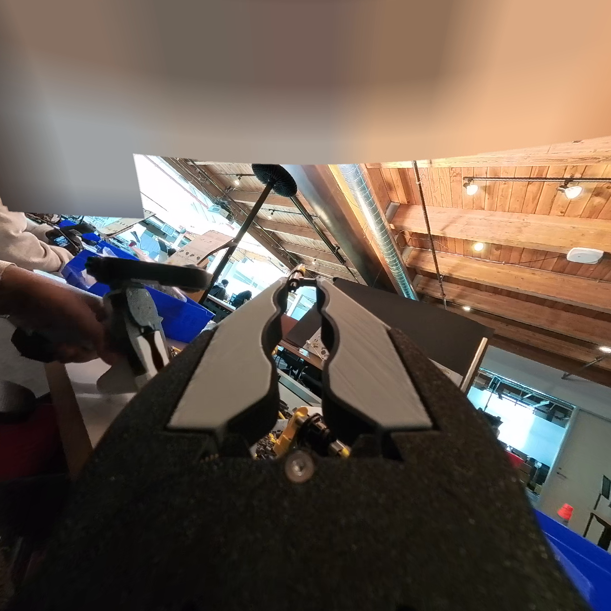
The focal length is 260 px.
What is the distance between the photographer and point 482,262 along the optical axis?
170.29 inches

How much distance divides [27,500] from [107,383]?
13.1 centimetres

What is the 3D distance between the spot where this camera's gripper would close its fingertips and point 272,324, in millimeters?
59

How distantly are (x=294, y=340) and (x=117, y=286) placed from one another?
508mm

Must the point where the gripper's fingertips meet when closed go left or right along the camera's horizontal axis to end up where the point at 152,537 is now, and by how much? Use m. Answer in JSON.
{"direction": "left", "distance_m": 0.026}

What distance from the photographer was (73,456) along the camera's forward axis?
0.229 meters

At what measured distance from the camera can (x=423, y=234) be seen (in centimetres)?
443.0

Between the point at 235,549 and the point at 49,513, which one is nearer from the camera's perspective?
the point at 235,549

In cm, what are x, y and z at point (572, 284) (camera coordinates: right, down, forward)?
(376.0, -29.0, 361.6)

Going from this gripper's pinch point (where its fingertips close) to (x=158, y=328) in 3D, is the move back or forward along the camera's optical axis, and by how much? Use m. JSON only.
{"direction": "forward", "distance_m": 0.186}

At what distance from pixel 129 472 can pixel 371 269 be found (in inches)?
203.50

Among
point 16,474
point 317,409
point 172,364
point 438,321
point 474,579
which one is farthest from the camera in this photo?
point 317,409

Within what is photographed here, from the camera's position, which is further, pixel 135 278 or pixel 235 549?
pixel 135 278

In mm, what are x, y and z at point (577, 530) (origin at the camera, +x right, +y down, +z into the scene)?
(4841, 4003, 4558)

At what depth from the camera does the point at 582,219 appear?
279.6 cm

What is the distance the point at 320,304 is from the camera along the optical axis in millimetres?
120

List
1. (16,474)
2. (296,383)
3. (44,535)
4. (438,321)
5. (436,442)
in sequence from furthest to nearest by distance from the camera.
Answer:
(296,383) → (438,321) → (16,474) → (44,535) → (436,442)

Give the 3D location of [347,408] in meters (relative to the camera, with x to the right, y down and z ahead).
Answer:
(0.011, 0.028, 0.069)

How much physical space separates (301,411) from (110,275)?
254mm

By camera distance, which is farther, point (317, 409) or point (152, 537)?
point (317, 409)

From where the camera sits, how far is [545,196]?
2.792 metres

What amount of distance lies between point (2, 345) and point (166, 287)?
14.94 inches

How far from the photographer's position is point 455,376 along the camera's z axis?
1.846 ft

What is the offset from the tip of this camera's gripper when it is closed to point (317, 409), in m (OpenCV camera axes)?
(0.036, 0.319, 0.595)

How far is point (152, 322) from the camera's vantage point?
31.7cm

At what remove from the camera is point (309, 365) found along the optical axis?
2254 mm

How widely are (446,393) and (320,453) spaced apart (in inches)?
5.95
